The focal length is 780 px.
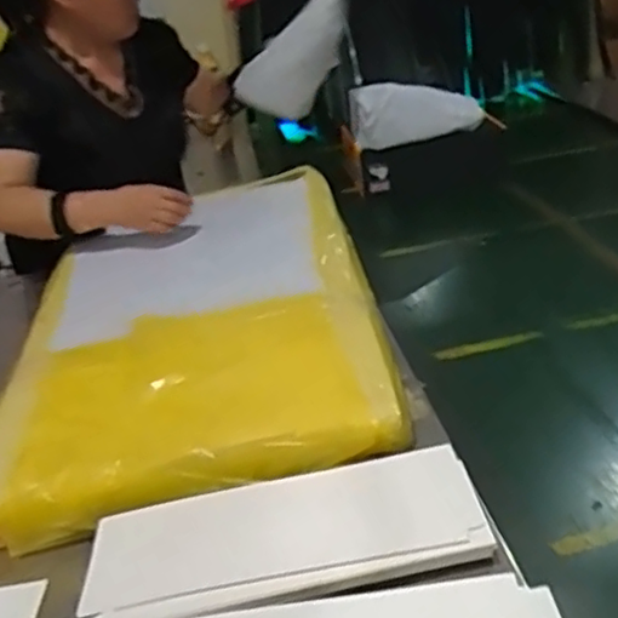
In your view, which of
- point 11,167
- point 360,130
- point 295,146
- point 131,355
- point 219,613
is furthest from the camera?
point 295,146

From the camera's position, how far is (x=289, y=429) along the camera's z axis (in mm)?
800

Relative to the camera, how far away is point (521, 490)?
43.02 inches

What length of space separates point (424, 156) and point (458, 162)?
7.6 centimetres

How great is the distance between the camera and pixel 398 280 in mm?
1331

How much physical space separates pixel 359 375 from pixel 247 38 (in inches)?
66.87

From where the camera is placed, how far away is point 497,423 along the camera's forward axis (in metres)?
1.101

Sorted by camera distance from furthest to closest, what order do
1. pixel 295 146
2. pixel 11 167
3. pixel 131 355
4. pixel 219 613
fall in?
pixel 295 146
pixel 11 167
pixel 131 355
pixel 219 613

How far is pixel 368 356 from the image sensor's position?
34.02 inches

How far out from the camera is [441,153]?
1.613 meters

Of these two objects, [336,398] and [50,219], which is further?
[50,219]

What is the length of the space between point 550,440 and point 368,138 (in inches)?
29.45

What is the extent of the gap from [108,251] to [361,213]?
0.544 m

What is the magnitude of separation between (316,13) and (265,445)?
37.08 inches

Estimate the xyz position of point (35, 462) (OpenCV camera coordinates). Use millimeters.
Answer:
(-271, 151, 830)

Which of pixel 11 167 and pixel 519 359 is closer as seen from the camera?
pixel 519 359

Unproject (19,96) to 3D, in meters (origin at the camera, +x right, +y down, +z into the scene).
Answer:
(-0.503, -0.376, 1.401)

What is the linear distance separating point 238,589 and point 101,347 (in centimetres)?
48.3

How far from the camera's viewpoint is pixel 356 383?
83.5 centimetres

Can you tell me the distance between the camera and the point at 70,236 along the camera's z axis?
54.14 inches

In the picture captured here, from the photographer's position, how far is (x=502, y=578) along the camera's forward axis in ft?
2.073

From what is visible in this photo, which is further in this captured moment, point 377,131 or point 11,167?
point 377,131

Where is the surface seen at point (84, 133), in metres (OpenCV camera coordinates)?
(-0.432, -0.343, 1.543)
